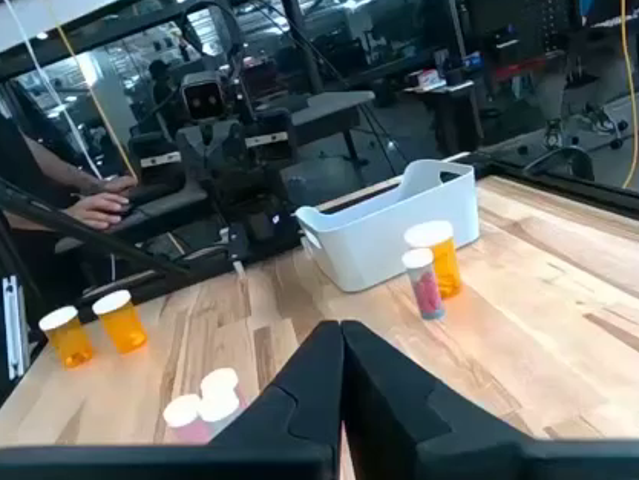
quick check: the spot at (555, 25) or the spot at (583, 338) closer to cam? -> spot at (583, 338)
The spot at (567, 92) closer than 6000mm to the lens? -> Yes
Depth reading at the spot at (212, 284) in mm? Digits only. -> 711
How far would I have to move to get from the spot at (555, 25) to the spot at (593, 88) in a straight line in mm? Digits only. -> 1273
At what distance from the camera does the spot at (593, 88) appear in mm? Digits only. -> 3329
